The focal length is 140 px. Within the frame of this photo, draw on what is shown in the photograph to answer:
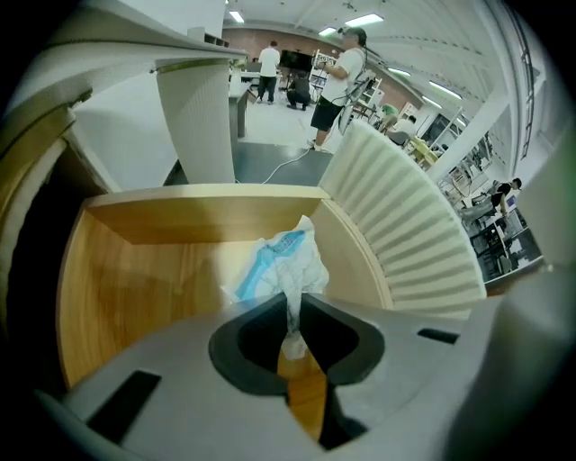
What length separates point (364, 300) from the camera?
0.110 metres

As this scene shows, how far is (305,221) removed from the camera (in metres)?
0.125

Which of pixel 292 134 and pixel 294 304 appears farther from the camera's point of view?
pixel 292 134

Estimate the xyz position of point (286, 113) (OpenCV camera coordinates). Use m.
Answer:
(-0.077, -2.445, 2.396)

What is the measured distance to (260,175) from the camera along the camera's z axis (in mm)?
970

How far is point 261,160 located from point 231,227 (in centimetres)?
107.8

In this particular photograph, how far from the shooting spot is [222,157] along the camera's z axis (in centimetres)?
60.7

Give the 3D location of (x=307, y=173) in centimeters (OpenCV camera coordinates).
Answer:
(14.6, -46.8, 110.6)

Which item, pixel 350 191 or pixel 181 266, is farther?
pixel 181 266

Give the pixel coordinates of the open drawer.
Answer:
(135, 270)

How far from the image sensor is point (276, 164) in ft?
3.518

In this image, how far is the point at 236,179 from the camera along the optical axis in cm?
90.1

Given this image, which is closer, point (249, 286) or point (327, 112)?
point (249, 286)

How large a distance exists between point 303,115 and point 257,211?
3.504 meters

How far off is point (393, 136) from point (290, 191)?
3187mm

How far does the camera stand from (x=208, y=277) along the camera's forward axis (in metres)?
0.155

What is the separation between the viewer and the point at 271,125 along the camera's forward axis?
1953mm

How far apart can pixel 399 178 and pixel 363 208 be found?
0.039 m
